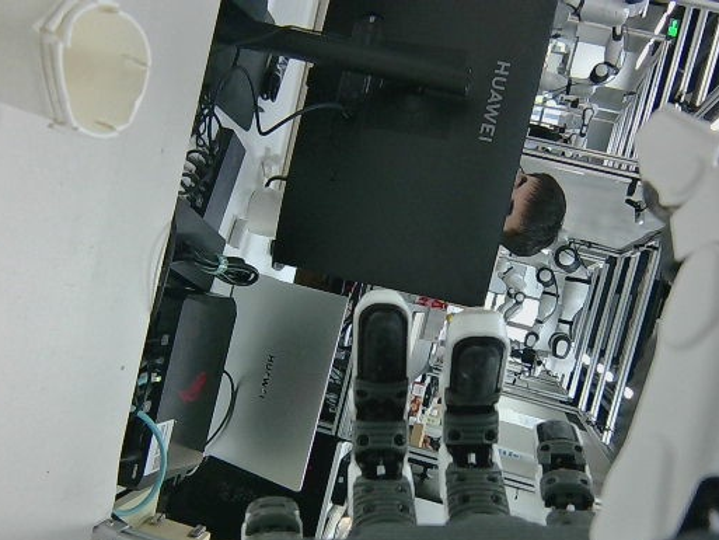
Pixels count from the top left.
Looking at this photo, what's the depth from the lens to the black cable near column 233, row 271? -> The distance between the lens and the black cable near column 233, row 271 is 86.9 cm.
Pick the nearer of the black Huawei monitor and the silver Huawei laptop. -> Between the black Huawei monitor and the silver Huawei laptop, the one closer to the camera is the black Huawei monitor.
